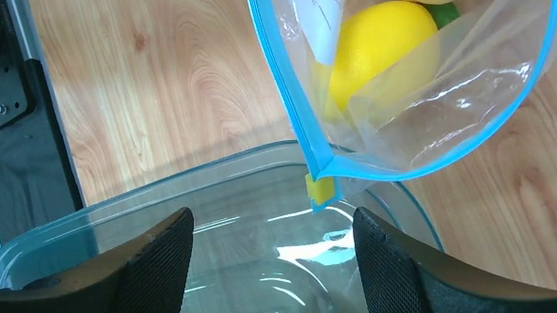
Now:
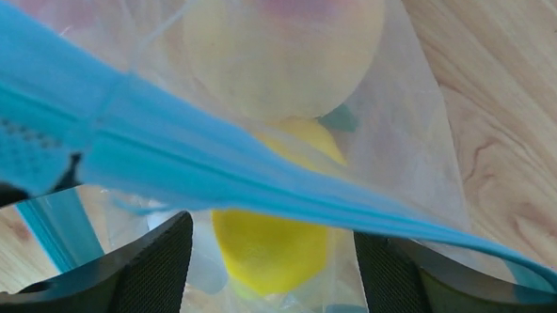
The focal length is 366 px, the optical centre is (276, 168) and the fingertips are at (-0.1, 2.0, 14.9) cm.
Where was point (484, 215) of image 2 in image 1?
[495, 164]
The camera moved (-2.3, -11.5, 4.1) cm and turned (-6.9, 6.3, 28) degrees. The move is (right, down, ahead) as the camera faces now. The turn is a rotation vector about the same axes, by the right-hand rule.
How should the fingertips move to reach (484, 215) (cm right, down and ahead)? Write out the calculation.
Same point in image 1: (495, 164)
Lens distortion: small
With the camera's turn undone = (495, 164) rotated by (6.9, -6.3, -28) degrees = (413, 32)
Parallax in y = 32 - 215 = -183 px
Pixels from centre = 32 - 168 = -136 px
Depth = (focal length · move down - pixels from centre · move ahead) / parallax = (366 · (-11.5) - (-136) · 4.1) / (-183) = (-4209 - (-557.6)) / (-183) = -3651.4 / (-183) = 20.0 cm
Right of the camera = (x - centre x) · depth / focal length = (484 - 276) · 20.0 / 366 = 11.4 cm
Down from the camera = (y - centre y) · depth / focal length = (215 - 168) · 20.0 / 366 = 2.6 cm
From the fingertips = (right, down, depth) - fingertips = (11.4, 2.6, 20.0) - (-0.1, 2.0, 14.9) = (11.5, 0.6, 5.1) cm
Would closing now pinch that exact spot? no
